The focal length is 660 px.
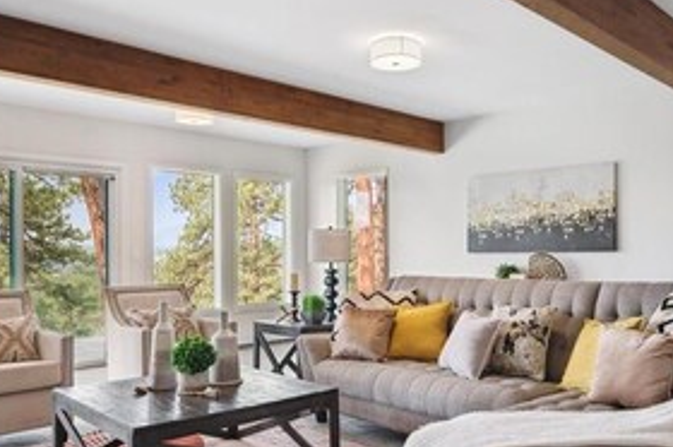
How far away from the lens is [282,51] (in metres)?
4.26

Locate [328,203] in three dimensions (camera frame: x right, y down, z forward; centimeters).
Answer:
(-6, -22, 758)

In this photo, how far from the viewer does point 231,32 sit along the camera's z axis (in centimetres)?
391

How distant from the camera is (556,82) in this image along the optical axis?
488cm

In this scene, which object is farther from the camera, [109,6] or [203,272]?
[203,272]

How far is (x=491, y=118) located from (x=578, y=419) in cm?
402

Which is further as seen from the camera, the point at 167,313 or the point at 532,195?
the point at 532,195

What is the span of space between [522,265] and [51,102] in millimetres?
4218

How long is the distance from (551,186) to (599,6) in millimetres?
2821

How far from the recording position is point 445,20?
3625 millimetres

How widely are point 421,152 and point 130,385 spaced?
4.00m

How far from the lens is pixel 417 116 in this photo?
6149mm

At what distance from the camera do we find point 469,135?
6.21m

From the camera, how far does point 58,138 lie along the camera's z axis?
6028 millimetres

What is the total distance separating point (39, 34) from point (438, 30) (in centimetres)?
222

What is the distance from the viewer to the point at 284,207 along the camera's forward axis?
7771 millimetres

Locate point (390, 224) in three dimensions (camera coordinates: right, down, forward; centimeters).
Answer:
(60, 2, 691)

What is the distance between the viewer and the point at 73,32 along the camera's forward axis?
3954 millimetres

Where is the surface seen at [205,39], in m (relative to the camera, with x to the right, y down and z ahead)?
(-0.76, -1.09, 4.06)

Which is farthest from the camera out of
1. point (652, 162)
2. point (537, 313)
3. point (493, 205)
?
point (493, 205)

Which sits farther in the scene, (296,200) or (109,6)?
(296,200)

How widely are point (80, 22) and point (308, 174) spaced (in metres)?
4.23

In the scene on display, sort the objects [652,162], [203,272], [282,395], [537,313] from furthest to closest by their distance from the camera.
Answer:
[203,272] > [652,162] > [537,313] > [282,395]
